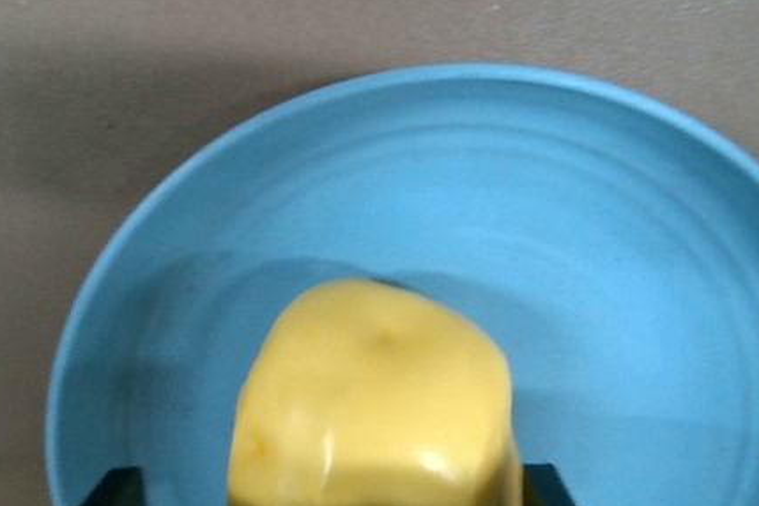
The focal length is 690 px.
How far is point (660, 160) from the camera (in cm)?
15.8
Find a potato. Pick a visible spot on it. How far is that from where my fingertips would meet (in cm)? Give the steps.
Where the fingertips would meet: pixel (336, 496), depth ≈ 16.4 cm
Potato: pixel (368, 466), depth ≈ 13.8 cm
Ahead = object depth - fingertip depth = 13.8 - 16.4 = -2.6 cm
Right of the fingertips ≈ 0.8 cm
Down from the fingertips ≈ -1.5 cm
Distance = √(ahead² + right² + down²) = √((-2.6)² + 0.8² + (-1.5)²) = 3.1 cm
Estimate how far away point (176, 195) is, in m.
0.161
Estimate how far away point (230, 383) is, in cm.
18.0
